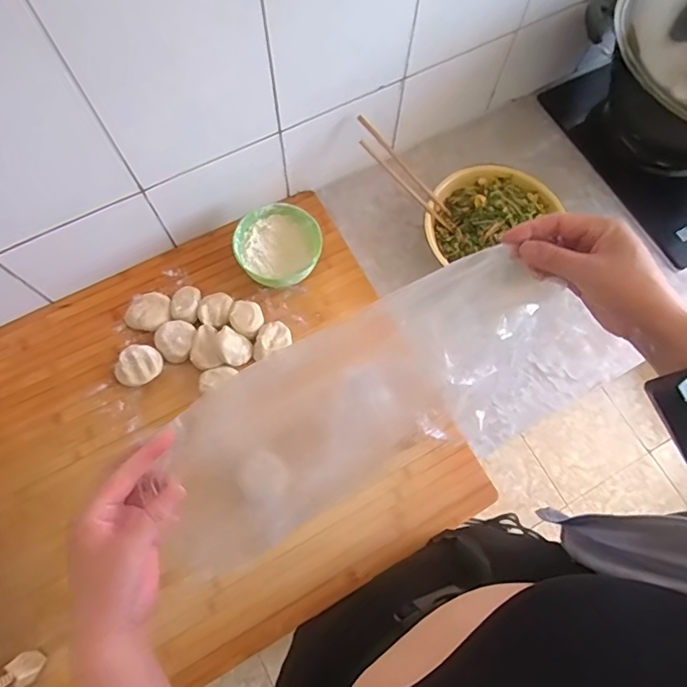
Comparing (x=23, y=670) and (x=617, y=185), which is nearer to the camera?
(x=23, y=670)

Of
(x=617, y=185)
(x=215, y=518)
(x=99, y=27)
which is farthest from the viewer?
(x=617, y=185)

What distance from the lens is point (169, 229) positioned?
76.2 cm

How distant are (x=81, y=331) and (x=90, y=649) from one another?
1.696 feet

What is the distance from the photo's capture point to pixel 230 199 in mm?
784

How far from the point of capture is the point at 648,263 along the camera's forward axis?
36.8cm

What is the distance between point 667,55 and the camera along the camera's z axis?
683mm

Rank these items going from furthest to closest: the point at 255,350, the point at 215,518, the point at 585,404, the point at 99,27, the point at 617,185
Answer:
the point at 585,404 > the point at 617,185 > the point at 255,350 > the point at 215,518 > the point at 99,27

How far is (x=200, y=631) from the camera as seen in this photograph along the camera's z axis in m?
0.604

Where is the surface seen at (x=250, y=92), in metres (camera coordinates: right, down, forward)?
(-0.121, -0.326, 0.640)

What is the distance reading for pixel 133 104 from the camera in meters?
0.596

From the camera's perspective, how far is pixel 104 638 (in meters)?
0.330

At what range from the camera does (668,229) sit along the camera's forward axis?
1045mm

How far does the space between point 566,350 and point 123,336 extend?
26.65 inches

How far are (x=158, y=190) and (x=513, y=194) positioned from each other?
55.1 cm

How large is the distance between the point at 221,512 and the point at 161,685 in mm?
300

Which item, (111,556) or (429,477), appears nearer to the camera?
(111,556)

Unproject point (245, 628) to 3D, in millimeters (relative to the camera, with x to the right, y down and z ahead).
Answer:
(-123, 358, 618)

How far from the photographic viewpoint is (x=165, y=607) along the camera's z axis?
603 mm

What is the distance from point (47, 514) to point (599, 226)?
71.0cm

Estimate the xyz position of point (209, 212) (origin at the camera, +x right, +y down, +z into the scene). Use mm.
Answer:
(-212, -208, 782)

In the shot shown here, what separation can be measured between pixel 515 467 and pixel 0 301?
50.51 inches

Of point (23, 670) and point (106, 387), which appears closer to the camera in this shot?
point (23, 670)
